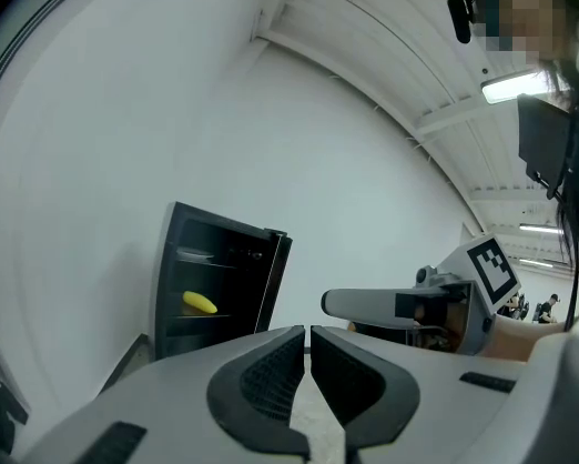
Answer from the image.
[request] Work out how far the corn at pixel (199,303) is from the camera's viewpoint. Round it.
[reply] approximately 60 cm
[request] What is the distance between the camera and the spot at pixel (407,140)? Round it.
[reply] approximately 166 cm
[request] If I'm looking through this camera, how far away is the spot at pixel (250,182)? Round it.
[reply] approximately 120 cm
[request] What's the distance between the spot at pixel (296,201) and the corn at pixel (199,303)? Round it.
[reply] approximately 97 cm
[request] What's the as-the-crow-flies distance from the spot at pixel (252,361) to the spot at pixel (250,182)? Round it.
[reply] approximately 124 cm
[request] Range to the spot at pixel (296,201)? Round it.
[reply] approximately 130 cm
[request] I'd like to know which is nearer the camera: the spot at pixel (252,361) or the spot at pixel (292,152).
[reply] the spot at pixel (252,361)
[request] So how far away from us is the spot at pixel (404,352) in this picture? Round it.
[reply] approximately 6 cm
